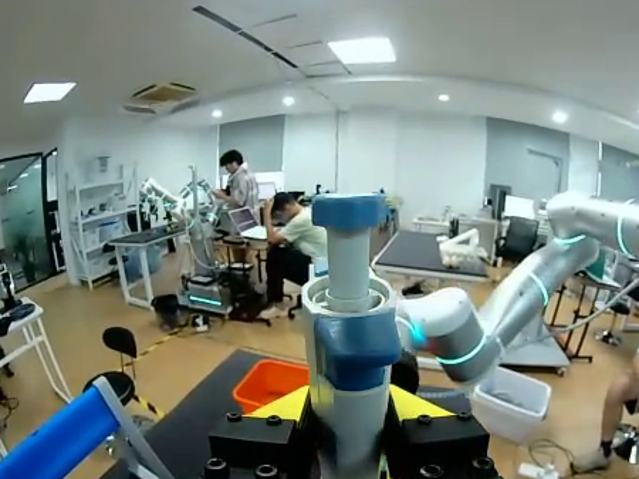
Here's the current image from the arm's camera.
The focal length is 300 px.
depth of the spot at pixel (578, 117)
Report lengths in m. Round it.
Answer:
Somewhere near 2.8 metres.
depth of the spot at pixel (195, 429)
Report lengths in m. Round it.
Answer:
Somewhere near 0.5 metres.
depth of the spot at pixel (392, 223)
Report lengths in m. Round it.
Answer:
Somewhere near 4.4 metres.
